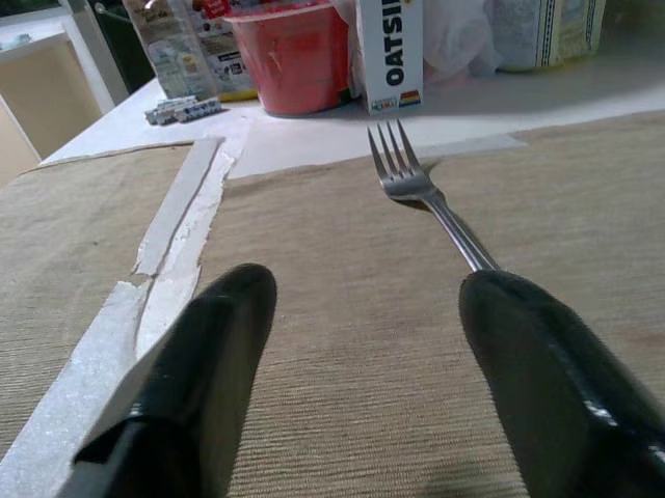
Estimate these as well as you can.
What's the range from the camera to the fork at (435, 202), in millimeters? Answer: 212 millimeters from the camera.
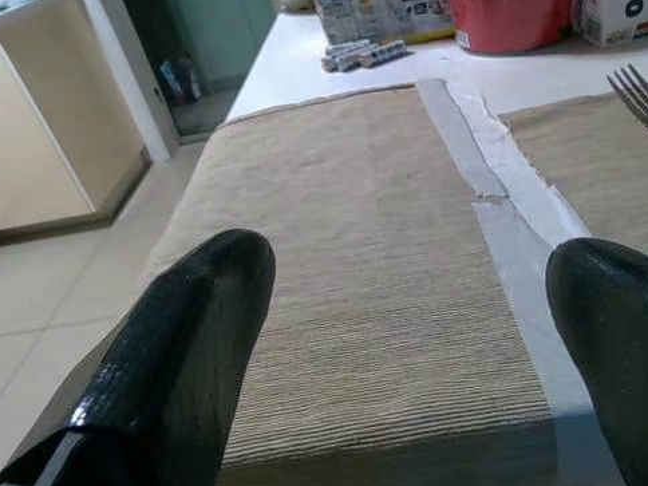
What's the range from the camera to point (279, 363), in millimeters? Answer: 214 millimeters from the camera.
